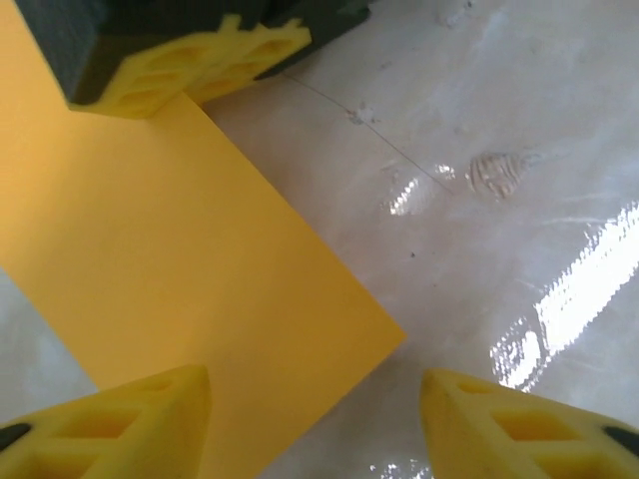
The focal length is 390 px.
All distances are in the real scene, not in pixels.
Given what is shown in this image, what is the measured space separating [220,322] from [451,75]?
95 mm

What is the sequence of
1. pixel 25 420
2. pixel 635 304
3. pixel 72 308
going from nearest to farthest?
pixel 25 420 → pixel 635 304 → pixel 72 308

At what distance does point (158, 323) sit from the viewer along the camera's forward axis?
4.48 inches

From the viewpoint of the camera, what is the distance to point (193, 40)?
0.068m

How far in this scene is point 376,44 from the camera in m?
0.114

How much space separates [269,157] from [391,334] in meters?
0.064

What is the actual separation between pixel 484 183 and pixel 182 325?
9.4cm

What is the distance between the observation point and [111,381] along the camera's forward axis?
0.391 feet

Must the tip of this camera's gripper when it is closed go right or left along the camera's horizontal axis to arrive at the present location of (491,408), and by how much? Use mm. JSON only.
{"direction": "right", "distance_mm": 31}

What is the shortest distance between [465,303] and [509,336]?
0.047 ft

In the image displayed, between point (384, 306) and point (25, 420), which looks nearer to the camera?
point (25, 420)

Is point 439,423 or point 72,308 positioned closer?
point 439,423

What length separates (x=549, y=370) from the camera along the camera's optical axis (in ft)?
0.342

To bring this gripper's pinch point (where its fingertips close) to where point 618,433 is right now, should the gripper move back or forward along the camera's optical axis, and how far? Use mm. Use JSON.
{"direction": "back", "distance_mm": 32}

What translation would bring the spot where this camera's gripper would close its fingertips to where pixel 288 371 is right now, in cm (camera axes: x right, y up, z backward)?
(-0.7, 0.0, -0.9)

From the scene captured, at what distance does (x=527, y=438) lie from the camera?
0.235 ft

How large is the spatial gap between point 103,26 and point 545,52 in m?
0.108

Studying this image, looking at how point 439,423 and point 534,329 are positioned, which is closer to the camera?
point 439,423

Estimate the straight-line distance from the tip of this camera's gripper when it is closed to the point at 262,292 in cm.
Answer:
2.8

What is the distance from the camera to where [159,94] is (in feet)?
0.302

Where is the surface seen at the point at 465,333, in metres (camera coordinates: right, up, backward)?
(0.042, -0.025, -0.109)

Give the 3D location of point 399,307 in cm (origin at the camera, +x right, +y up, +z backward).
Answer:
(2.5, -1.9, -11.2)

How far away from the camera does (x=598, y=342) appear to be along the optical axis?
0.102 metres

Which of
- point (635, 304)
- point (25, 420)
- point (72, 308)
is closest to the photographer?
point (25, 420)

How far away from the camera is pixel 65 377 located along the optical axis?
133 millimetres

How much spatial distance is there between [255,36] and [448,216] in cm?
6.8

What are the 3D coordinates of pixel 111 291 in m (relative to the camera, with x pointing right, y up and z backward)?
(-0.061, -0.015, -0.118)
